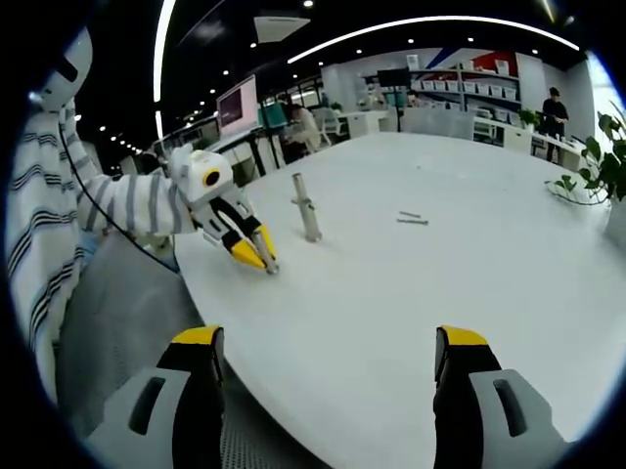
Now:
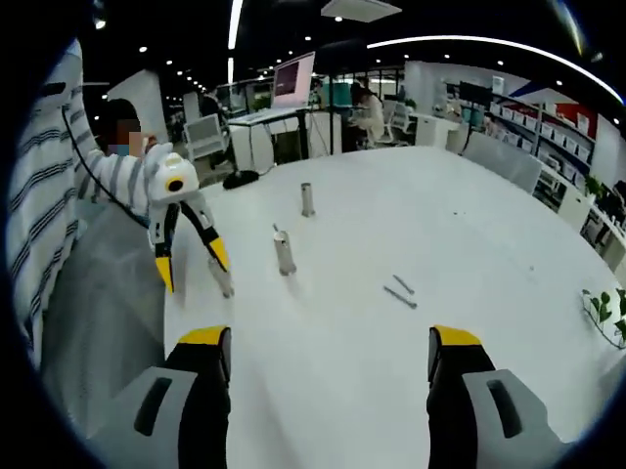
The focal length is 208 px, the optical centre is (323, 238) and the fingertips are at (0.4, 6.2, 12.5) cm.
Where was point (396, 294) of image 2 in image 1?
[408, 221]
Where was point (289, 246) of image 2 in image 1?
[313, 212]
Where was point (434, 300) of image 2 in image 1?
[438, 216]
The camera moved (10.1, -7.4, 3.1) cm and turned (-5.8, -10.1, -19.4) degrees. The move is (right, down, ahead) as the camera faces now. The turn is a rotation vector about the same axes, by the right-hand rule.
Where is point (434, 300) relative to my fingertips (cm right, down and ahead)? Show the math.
Same point in image 1: (438, 216)
Lens distortion: noticeable, but triangulation still works here
Corrected for the turn = (438, 216) rotated by (5.8, 10.1, 19.4) degrees = (497, 242)
Parallax in x = 497 − 434 = 63 px
Pixels from centre = 497 − 323 = 174 px
Depth = (focal length × move right − pixels from centre × move ahead) ÷ parallax = (208 × 10.1 − 174 × 3.1) ÷ 63 = (2100.8 − 539.4) ÷ 63 = 1561.4 ÷ 63 = 24.8 cm
Right of the camera ≈ 15.4 cm
Down from the camera ≈ 8.6 cm
Offset = (right, down, depth) − fingertips = (15.4, 8.6, 24.8) − (0.4, 6.2, 12.5) = (15.0, 2.4, 12.3) cm
Would the fingertips close on that exact spot? no
